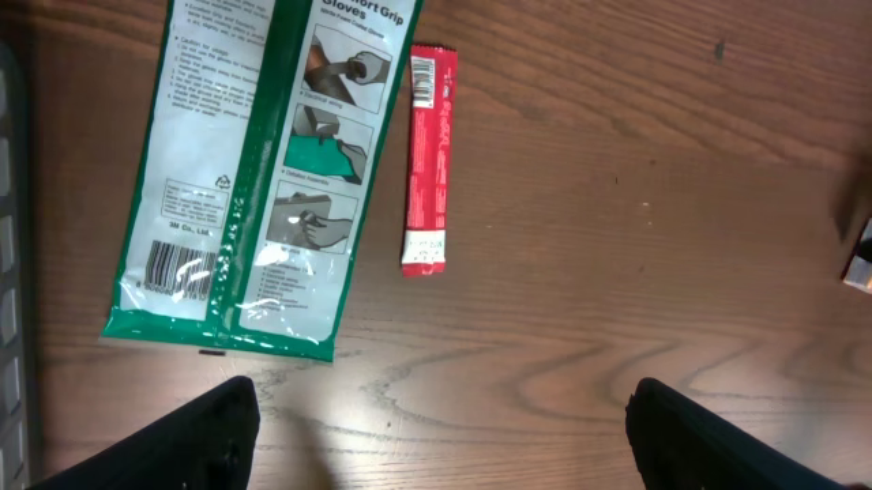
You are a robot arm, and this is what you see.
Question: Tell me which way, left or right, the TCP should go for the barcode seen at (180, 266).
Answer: left

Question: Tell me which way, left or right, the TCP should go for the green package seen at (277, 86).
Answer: left

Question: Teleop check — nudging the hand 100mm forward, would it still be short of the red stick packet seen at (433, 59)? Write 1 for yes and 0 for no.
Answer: 1

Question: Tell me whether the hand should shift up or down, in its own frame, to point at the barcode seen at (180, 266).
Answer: down

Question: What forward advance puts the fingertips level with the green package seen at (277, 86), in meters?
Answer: 0.204

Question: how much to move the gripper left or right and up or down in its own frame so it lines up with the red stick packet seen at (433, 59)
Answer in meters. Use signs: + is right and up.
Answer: -0.004, 0.055

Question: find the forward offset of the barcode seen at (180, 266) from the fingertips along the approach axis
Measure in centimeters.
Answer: 16.1

